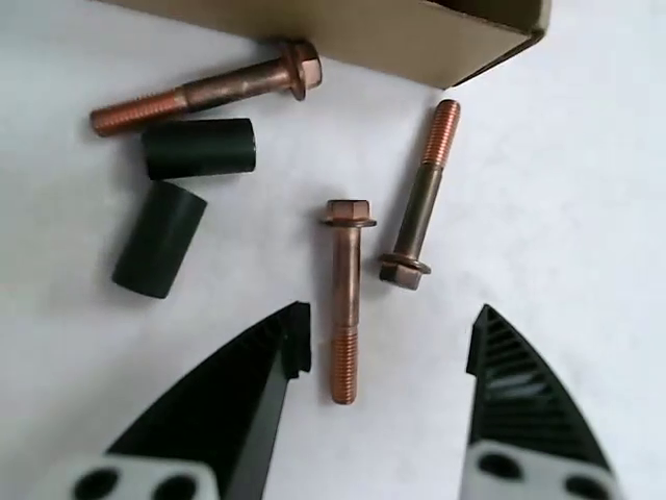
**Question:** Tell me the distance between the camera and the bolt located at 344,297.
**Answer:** Around 0.176 m

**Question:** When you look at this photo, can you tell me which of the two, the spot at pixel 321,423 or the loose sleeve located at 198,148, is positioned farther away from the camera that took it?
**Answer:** The spot at pixel 321,423

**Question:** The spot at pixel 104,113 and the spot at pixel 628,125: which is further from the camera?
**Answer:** The spot at pixel 628,125

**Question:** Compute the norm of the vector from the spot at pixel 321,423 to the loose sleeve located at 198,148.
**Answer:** Around 0.110 m

